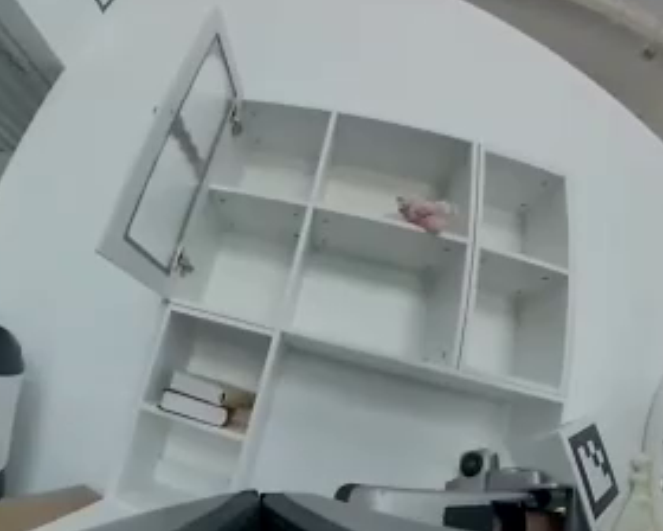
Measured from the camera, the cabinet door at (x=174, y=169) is 27.5 inches away.
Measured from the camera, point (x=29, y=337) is 36.7 inches away.
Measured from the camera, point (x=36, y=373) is 35.1 inches away.
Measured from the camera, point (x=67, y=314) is 38.3 inches away.
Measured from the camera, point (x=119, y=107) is 51.1 inches away.
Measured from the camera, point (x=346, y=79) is 53.5 inches away.
